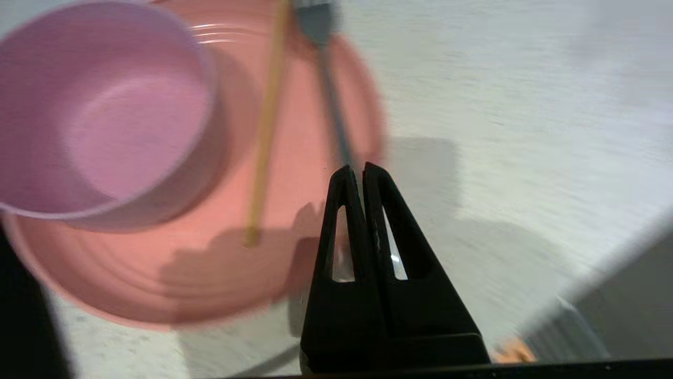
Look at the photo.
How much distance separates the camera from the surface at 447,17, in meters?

That's 0.230 meters.

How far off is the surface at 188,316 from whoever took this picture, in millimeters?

That's 167 millimeters.

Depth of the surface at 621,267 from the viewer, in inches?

7.0 inches, roughly.

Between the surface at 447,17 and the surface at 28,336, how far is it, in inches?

roughly 12.0 inches

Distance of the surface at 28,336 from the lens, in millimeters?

172 millimeters from the camera.

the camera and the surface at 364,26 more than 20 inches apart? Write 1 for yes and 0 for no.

0

